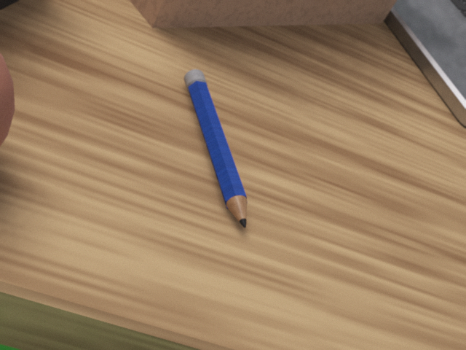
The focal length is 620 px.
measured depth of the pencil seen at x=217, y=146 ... 24.5 centimetres
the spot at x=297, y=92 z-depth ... 31.8 centimetres
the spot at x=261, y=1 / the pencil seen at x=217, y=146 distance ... 12.6 centimetres
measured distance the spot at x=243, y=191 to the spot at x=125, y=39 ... 10.2 centimetres
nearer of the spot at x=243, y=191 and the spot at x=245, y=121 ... the spot at x=243, y=191
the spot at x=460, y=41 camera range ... 44.4 centimetres
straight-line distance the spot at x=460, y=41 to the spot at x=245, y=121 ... 23.7 centimetres
